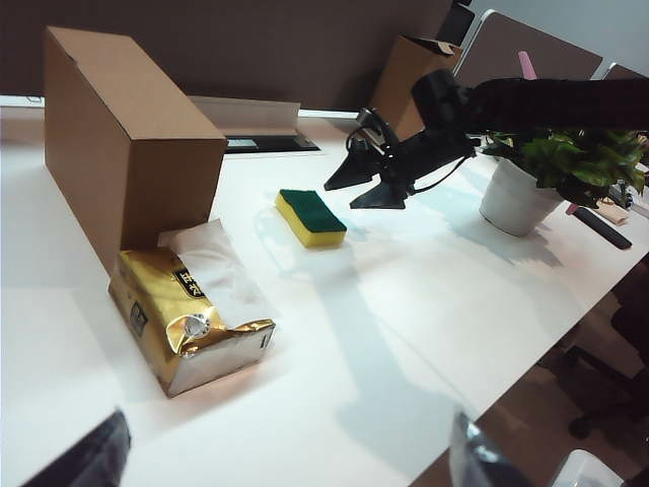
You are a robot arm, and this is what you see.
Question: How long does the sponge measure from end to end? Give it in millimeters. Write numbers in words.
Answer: One hundred twenty millimetres

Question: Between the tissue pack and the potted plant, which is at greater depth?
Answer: The potted plant

